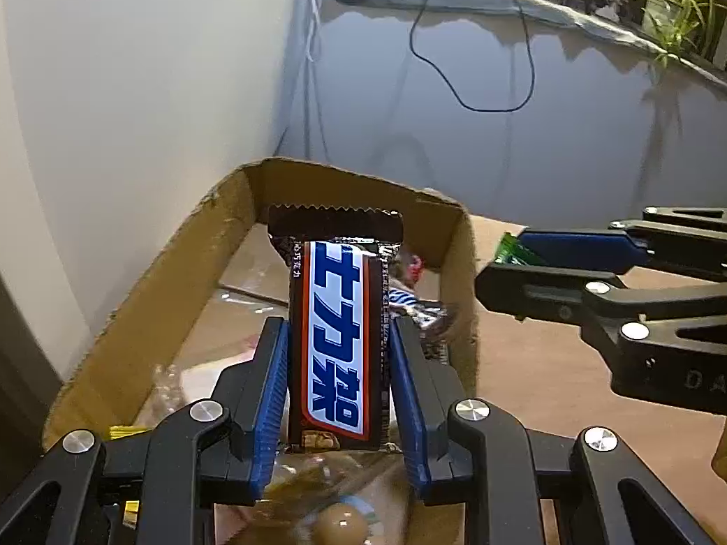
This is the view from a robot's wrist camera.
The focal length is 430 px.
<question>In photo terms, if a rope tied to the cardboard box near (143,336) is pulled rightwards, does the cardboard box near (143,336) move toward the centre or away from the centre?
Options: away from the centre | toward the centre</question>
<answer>toward the centre</answer>
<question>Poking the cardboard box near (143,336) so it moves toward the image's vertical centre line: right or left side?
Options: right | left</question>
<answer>left</answer>
